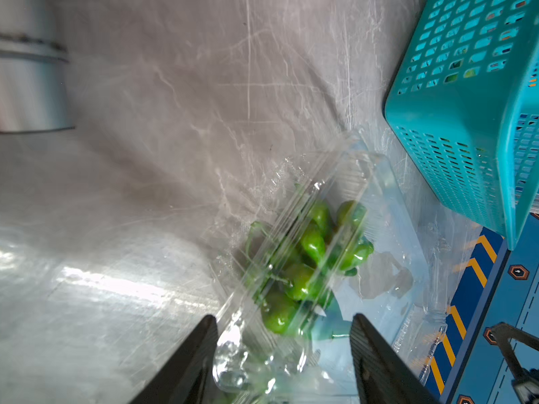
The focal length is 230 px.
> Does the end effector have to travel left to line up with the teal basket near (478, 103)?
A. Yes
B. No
B
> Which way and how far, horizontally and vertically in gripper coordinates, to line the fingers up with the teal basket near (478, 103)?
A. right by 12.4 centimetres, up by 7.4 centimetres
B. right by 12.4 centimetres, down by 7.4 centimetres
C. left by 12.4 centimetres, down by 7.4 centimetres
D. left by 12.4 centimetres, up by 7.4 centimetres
A
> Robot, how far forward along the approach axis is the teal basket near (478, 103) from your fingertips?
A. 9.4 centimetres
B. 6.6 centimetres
A
